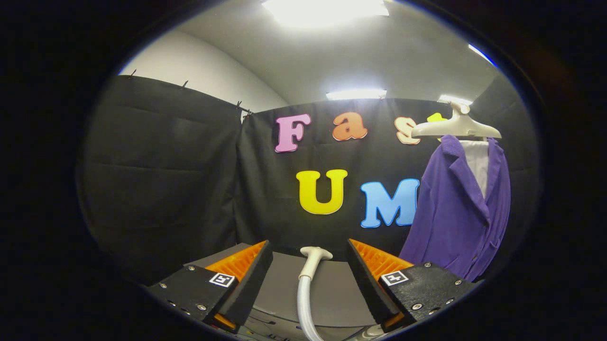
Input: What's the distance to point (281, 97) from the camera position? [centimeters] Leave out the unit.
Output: 255.6
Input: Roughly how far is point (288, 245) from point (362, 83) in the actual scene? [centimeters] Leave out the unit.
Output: 288.9
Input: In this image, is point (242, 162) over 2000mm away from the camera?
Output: No.
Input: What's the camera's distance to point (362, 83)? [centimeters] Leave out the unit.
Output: 212.5
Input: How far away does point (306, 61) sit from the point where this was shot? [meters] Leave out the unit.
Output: 1.589
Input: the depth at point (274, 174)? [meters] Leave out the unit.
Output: 1.003
